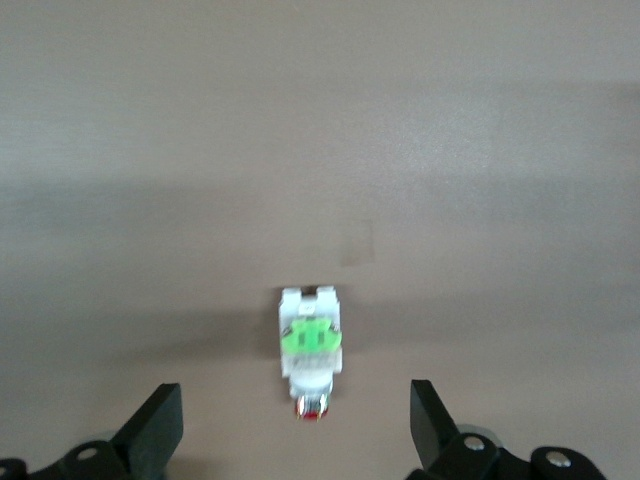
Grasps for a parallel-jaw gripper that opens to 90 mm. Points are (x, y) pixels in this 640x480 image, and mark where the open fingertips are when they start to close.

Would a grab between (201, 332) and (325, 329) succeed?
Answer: No

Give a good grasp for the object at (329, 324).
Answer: [[263, 351], [352, 345]]

